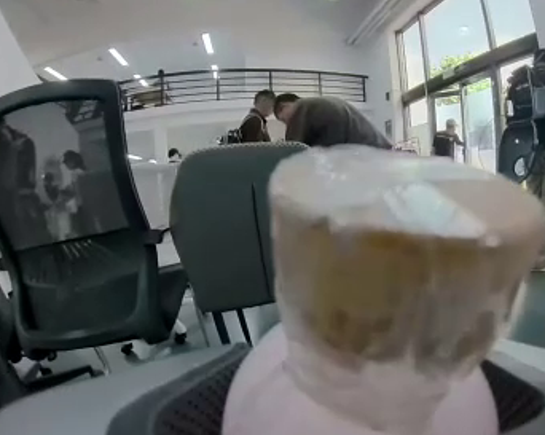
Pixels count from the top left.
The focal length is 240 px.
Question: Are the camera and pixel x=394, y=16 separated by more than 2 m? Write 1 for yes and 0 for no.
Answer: 1

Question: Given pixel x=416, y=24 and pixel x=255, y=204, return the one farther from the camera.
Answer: pixel x=416, y=24

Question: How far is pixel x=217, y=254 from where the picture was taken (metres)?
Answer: 0.60 m

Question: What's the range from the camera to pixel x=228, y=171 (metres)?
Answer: 0.53 m

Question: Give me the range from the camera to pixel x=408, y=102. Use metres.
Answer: 4.76 m

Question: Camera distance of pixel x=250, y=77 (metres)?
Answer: 5.66 m

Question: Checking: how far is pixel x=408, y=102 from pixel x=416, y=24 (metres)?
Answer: 1.92 m

